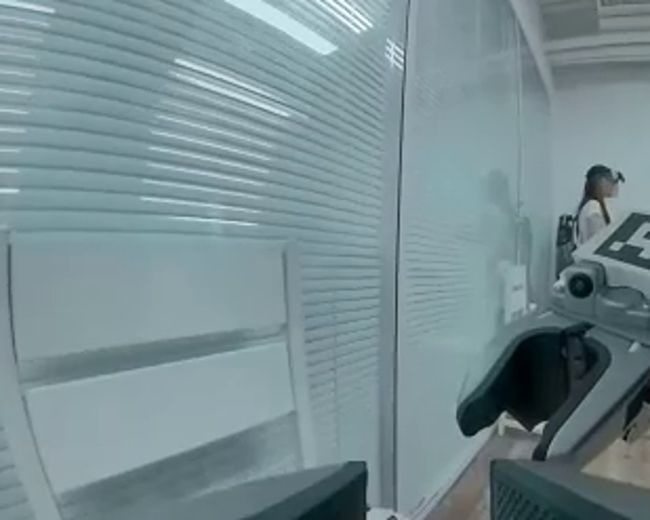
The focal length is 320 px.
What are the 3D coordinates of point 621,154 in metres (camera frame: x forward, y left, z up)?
(1.800, -2.275, 0.974)

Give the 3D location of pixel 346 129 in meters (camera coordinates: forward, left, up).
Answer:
(0.623, -0.033, 0.258)

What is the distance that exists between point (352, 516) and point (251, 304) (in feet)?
1.17

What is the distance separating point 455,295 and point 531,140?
1.40 m

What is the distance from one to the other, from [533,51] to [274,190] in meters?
2.36

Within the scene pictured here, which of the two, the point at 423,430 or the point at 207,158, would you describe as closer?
the point at 207,158

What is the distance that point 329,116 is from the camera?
23.40 inches

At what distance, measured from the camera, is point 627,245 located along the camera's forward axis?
0.518 feet

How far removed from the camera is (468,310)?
1.01 m

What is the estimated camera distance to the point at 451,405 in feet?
3.07

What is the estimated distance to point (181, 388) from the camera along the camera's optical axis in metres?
0.34

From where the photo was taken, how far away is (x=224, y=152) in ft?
1.53

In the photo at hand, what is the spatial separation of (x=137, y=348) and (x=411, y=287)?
1.986ft

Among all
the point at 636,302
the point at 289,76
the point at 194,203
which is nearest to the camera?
the point at 636,302

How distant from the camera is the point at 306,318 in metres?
0.57

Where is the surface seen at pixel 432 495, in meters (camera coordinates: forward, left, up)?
(0.837, -0.316, -0.789)

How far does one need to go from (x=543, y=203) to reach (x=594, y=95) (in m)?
1.27

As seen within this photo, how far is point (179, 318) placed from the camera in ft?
1.16

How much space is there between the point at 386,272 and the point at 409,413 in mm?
396

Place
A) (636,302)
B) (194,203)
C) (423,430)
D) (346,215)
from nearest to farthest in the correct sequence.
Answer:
(636,302) → (194,203) → (346,215) → (423,430)

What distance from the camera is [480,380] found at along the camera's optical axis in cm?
16.7

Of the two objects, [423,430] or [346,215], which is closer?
[346,215]

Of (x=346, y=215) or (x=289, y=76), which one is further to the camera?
(x=346, y=215)
